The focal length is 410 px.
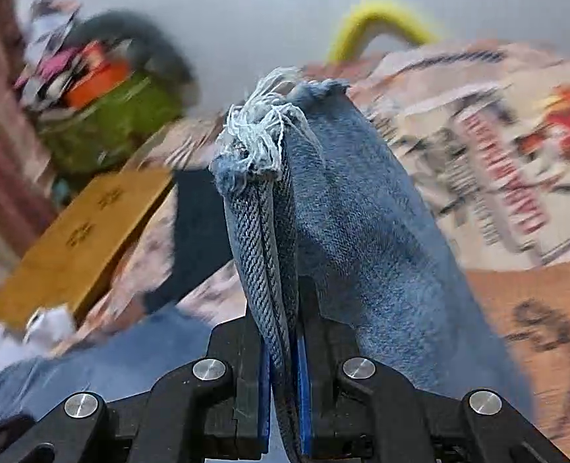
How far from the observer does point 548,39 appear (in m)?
1.180

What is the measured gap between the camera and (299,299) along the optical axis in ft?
0.356

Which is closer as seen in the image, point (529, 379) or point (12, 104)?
point (529, 379)

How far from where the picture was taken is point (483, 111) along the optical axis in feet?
1.856

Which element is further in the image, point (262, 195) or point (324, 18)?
point (324, 18)

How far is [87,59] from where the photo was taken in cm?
148.2

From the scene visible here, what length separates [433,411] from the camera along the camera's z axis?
0.072 metres

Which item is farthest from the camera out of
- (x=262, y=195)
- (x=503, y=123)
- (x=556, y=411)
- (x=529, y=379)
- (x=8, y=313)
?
(x=8, y=313)

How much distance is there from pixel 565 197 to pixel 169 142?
1.053m

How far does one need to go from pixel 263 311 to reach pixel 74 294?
0.732m

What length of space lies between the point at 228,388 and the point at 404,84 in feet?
2.296

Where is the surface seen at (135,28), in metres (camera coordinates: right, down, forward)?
(-0.648, -0.867, 1.521)

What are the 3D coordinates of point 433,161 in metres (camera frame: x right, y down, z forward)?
(0.201, -0.091, 0.522)

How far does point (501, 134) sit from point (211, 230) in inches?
18.40

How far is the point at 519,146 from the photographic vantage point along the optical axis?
1.621 feet

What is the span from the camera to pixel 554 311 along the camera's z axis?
311 millimetres

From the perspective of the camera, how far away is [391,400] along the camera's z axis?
7.4 centimetres

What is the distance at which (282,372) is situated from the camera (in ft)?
0.316

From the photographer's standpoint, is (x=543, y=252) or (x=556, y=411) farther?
(x=543, y=252)

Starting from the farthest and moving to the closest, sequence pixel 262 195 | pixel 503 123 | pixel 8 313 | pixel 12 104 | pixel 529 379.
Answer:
pixel 12 104 > pixel 8 313 > pixel 503 123 > pixel 529 379 > pixel 262 195

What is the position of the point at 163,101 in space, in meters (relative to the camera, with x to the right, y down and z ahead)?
(-0.572, -0.601, 1.783)

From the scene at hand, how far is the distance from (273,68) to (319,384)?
1734mm

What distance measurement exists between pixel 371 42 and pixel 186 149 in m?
0.864
